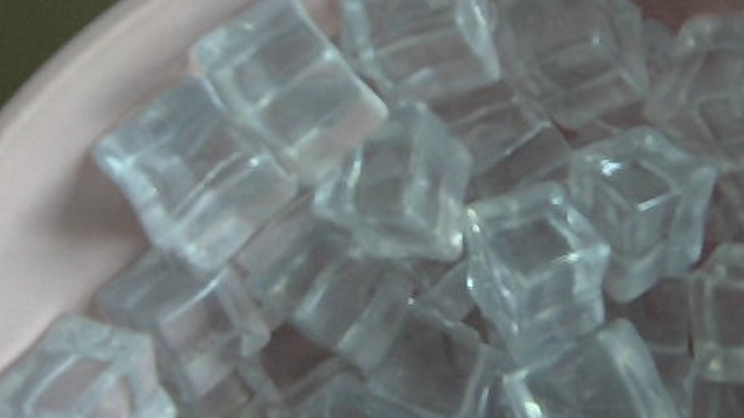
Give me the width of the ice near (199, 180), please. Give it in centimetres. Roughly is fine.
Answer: The real width of the ice near (199, 180) is roughly 3 centimetres.
